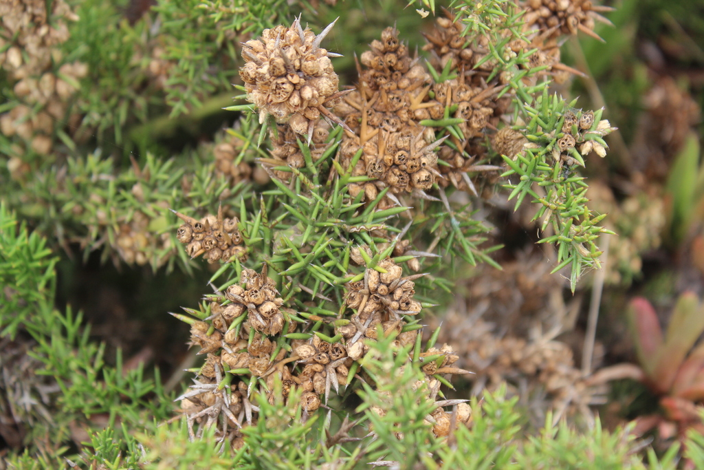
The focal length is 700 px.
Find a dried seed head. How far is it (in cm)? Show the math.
Pixel: (288, 76)
Edges: (271, 29), (308, 129)
Span in the image = √((308 − 271)² + (129 − 29)²) = 107 px
Actual span ≈ 2.5 cm
Depth = focal length × actual span ÷ span in the image = 700 × 2.5 ÷ 107 = 16.4 cm
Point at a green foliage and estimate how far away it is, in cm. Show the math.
Pixel: (559, 184)
Edges: (539, 97), (573, 290)
Span in the image = √((573 − 539)² + (290 − 97)²) = 196 px
Actual span ≈ 5.0 cm
Depth = focal length × actual span ÷ span in the image = 700 × 5.0 ÷ 196 = 17.9 cm
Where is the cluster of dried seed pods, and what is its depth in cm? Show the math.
Pixel: (294, 360)
Edges: (180, 397), (450, 348)
Span in the image = √((450 − 180)² + (397 − 348)²) = 274 px
Actual span ≈ 6.9 cm
Depth = focal length × actual span ÷ span in the image = 700 × 6.9 ÷ 274 = 17.6 cm
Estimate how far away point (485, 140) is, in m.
0.197
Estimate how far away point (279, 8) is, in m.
0.207
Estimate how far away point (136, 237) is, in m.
0.224
